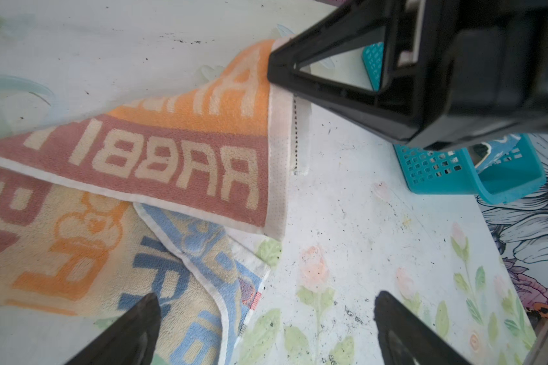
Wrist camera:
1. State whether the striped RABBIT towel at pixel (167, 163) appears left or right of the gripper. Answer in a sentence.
The side of the gripper that the striped RABBIT towel at pixel (167, 163) is on is the left.
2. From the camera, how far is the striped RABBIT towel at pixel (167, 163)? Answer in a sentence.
Along the camera's viewing axis, the striped RABBIT towel at pixel (167, 163) is 186 mm out.
